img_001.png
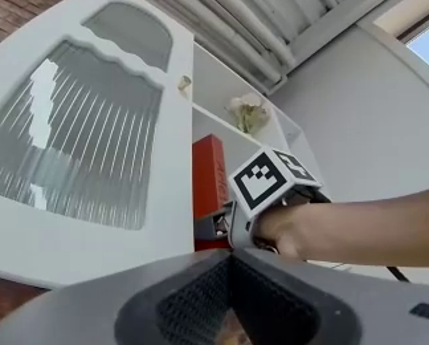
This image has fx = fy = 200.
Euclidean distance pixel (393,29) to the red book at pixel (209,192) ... 206.3 centimetres
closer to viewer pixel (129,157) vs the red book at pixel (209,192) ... Pixel (129,157)
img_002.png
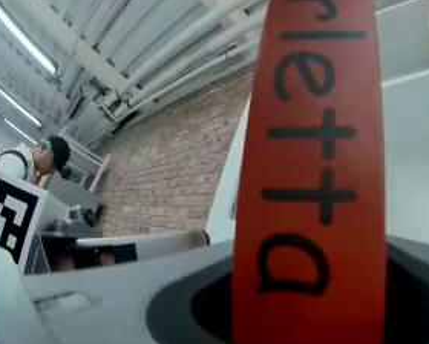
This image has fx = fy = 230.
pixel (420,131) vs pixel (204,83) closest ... Pixel (420,131)
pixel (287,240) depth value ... 6.7 centimetres
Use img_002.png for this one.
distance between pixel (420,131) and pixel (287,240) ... 58.9 centimetres
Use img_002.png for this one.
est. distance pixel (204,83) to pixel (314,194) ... 236.6 centimetres
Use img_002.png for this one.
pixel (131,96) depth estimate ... 300.8 centimetres
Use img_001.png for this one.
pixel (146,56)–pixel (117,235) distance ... 34.0 centimetres
